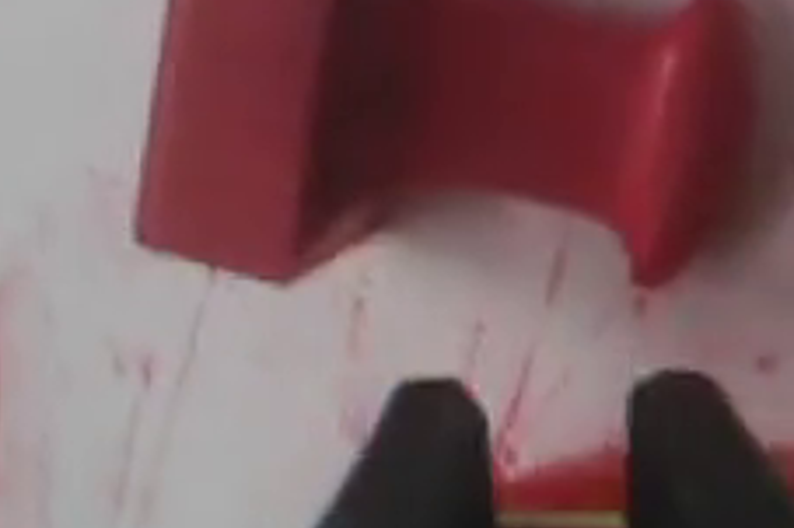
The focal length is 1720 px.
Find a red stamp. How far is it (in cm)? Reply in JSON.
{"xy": [435, 103], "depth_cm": 16.4}
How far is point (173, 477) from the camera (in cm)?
19.0
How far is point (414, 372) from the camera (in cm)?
17.7
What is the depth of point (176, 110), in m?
0.159
